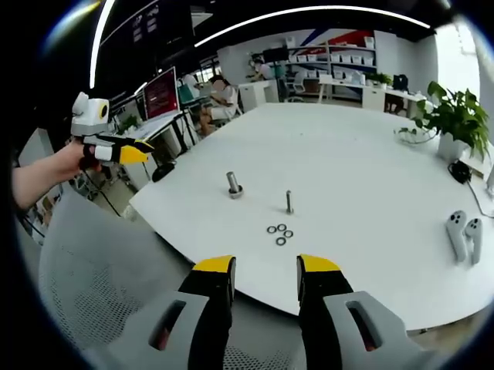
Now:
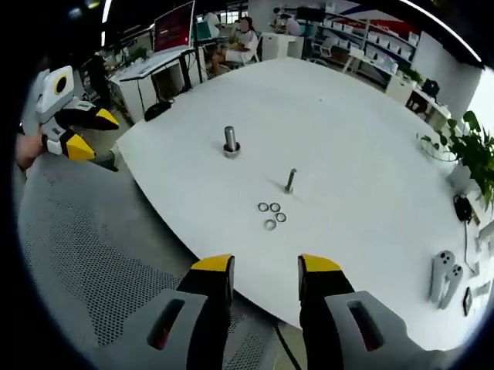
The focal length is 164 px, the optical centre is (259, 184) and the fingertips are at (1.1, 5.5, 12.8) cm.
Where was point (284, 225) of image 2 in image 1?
[292, 239]
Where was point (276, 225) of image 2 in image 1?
[286, 241]
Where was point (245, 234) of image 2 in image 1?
[261, 253]
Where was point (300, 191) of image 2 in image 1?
[301, 210]
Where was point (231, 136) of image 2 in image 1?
[232, 179]
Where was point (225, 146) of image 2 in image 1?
[229, 189]
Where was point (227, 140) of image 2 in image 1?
[230, 184]
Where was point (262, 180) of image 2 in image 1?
[266, 209]
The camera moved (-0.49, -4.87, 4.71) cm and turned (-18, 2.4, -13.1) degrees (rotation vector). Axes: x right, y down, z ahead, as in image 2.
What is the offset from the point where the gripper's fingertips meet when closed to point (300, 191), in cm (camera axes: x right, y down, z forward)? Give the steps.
Match in image 1: (301, 210)
Lens distortion: small
With the camera's turn undone = (301, 210) rotated by (18, -2.4, 13.1) degrees = (292, 166)
Shift in y = 166 − 191 = -25 px
Pixels from centre = 166 − 184 = -18 px
Depth = (focal length × move down − pixels from centre × move ahead) ÷ shift = (164 × (-4.87) − (-18) × 4.71) ÷ (-25) = (-798.68 − (-84.78)) ÷ (-25) = -713.9 ÷ (-25) = 28.6 cm
Right of the camera ≈ 7.3 cm
Down from the camera ≈ 1.2 cm
Offset = (right, down, depth) − fingertips = (7.3, 1.2, 28.6) − (1.1, 5.5, 12.8) = (6.2, -4.3, 15.8) cm
Between the fingers? no
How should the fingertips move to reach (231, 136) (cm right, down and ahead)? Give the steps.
Match in image 1: (232, 179)
Lens distortion: too large to triangulate
Depth ≈ 30.0 cm
Right of the camera ≈ -5.5 cm
Down from the camera ≈ -9.4 cm
Offset = (right, down, depth) − fingertips = (-5.5, -9.4, 30.0) − (1.1, 5.5, 12.8) = (-6.6, -14.9, 17.2) cm
Between the fingers? no
